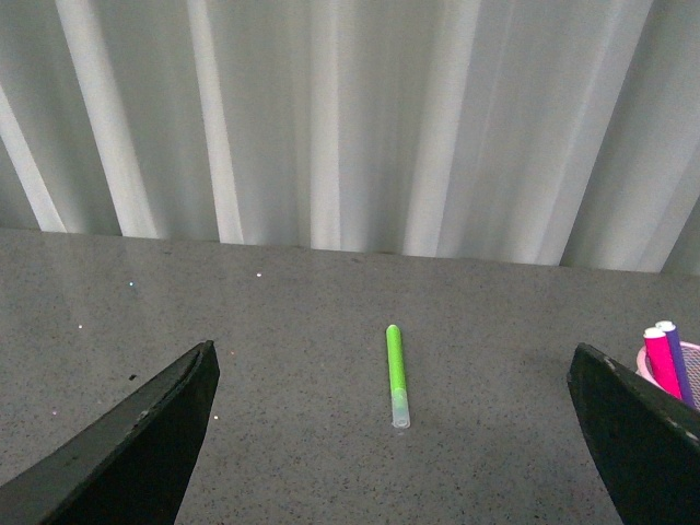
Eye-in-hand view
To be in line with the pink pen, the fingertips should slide 0.229 m right.
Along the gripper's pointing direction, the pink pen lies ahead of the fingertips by 0.186 m.
